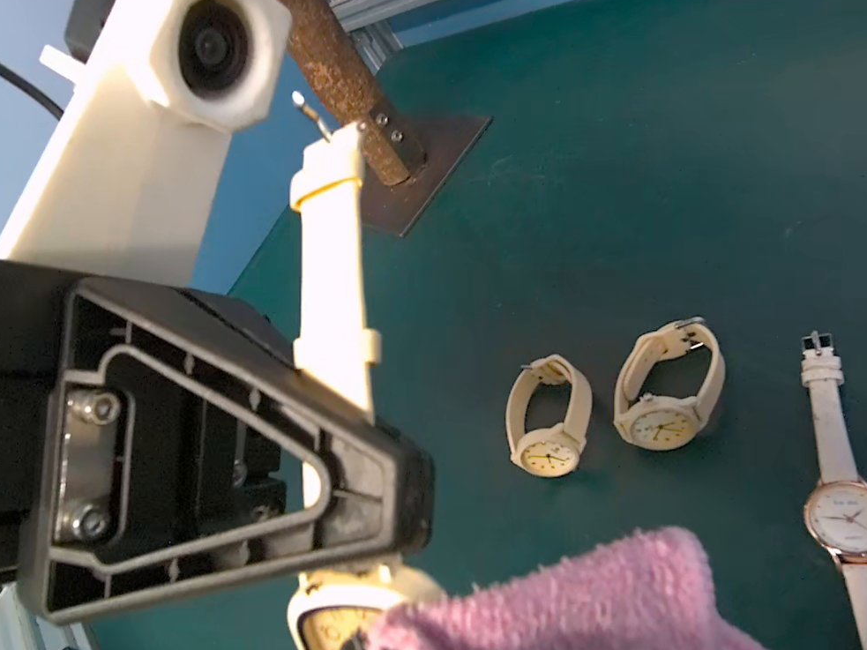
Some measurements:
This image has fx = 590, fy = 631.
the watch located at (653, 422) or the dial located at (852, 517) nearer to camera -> The dial.
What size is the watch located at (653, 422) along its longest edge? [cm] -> 7.6 centimeters.
